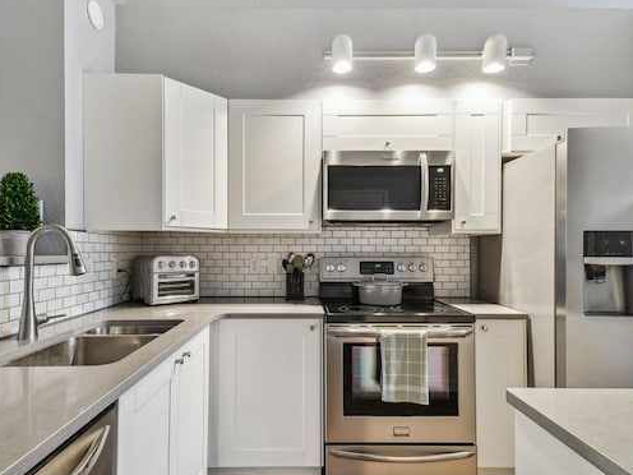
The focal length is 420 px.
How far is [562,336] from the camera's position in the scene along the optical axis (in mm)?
2097

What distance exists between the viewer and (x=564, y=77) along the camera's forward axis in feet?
9.46

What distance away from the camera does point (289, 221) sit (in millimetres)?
2543

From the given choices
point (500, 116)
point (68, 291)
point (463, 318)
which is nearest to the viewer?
point (68, 291)

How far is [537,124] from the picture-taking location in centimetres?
267

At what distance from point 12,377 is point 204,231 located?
1591 mm

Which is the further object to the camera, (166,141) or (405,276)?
(405,276)

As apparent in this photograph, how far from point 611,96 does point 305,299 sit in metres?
2.38

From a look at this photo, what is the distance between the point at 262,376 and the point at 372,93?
6.20ft

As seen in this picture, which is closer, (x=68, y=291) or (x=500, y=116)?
(x=68, y=291)

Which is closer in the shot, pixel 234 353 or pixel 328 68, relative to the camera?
pixel 234 353

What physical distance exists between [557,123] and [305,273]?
1.81 metres

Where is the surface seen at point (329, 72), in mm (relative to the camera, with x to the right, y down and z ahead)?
(80, -1076, 2769)

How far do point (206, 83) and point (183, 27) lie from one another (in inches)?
15.5

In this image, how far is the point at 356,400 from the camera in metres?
2.17

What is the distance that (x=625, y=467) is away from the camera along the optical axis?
25.7 inches

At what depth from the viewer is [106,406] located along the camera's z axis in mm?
935

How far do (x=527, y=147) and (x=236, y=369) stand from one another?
2151 millimetres

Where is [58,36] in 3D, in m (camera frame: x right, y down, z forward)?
(-1.23, -0.95, 1.91)

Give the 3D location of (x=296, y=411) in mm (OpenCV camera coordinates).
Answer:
(-108, 922, 2185)

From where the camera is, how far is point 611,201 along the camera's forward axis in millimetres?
2074

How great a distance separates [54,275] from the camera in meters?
1.75

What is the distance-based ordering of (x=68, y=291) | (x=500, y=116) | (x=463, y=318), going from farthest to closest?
(x=500, y=116) → (x=463, y=318) → (x=68, y=291)
